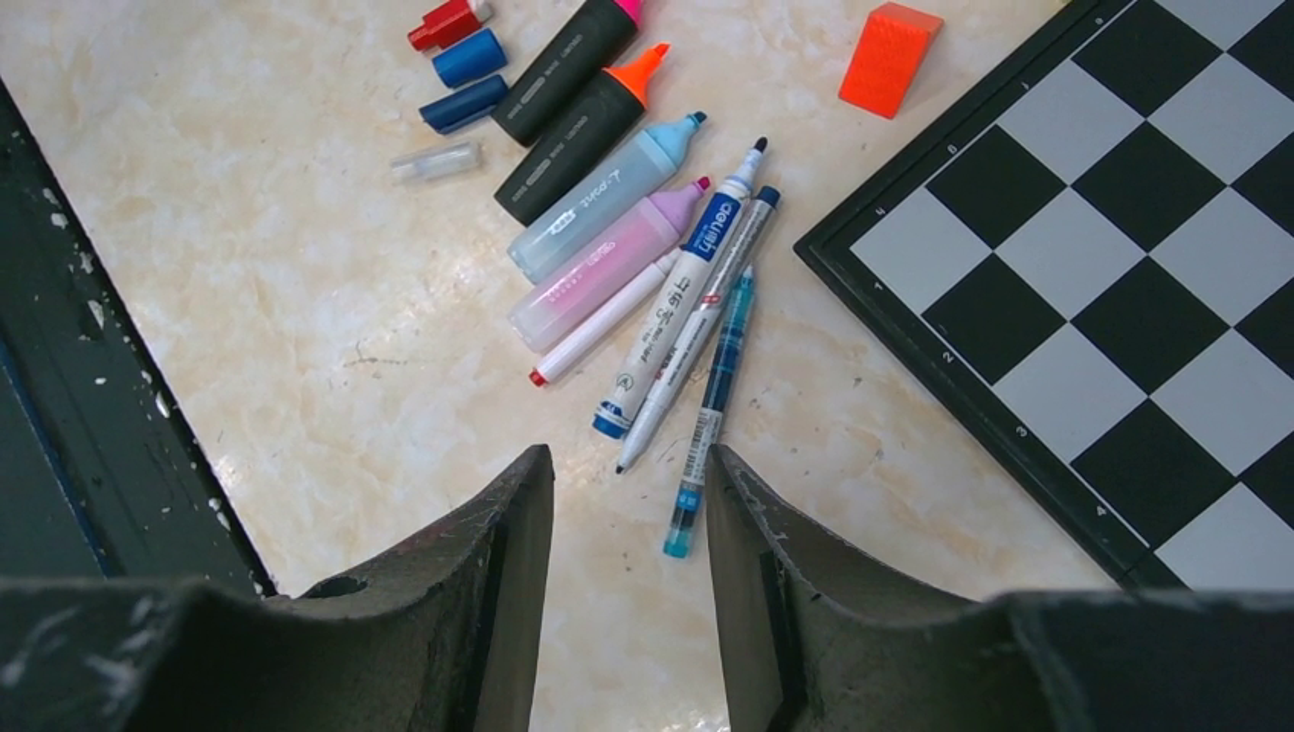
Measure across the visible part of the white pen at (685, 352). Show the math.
True size ≈ 13.2 cm
Edge pixels: (620, 473), (774, 189)
Size in pixels = √((774 − 620)² + (473 − 189)²) = 323 px
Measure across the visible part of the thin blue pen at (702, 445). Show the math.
True size ≈ 11.9 cm
Edge pixels: (674, 555), (750, 267)
Size in pixels = √((750 − 674)² + (555 − 267)²) = 298 px
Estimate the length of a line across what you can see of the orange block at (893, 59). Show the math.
True size ≈ 2.6 cm
Edge pixels: (858, 45), (917, 69)
Size in pixels = √((917 − 858)² + (69 − 45)²) = 64 px
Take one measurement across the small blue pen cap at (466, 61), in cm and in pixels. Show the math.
True size ≈ 3.2 cm
Edge pixels: (438, 76), (499, 45)
Size in pixels = √((499 − 438)² + (76 − 45)²) = 68 px
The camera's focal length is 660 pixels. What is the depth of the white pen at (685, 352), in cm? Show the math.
Depth = focal length × true size / size in pixels = 660 × 13.2 / 323 = 27.0 cm
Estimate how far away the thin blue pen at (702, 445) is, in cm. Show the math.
Depth = focal length × true size / size in pixels = 660 × 11.9 / 298 = 26.4 cm
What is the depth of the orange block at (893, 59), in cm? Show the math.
Depth = focal length × true size / size in pixels = 660 × 2.6 / 64 = 26.8 cm
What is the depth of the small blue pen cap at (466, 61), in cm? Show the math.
Depth = focal length × true size / size in pixels = 660 × 3.2 / 68 = 31.1 cm
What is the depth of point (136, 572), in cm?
30.7
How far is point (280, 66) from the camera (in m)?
0.336
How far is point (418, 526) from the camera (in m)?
0.288
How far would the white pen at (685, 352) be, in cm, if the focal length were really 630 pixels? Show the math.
Depth = focal length × true size / size in pixels = 630 × 13.2 / 323 = 25.7 cm
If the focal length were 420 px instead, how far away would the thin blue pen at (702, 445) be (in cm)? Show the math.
Depth = focal length × true size / size in pixels = 420 × 11.9 / 298 = 16.8 cm
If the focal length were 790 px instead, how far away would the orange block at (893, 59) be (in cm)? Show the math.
Depth = focal length × true size / size in pixels = 790 × 2.6 / 64 = 32.1 cm
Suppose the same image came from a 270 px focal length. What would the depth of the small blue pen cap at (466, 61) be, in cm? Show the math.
Depth = focal length × true size / size in pixels = 270 × 3.2 / 68 = 12.7 cm
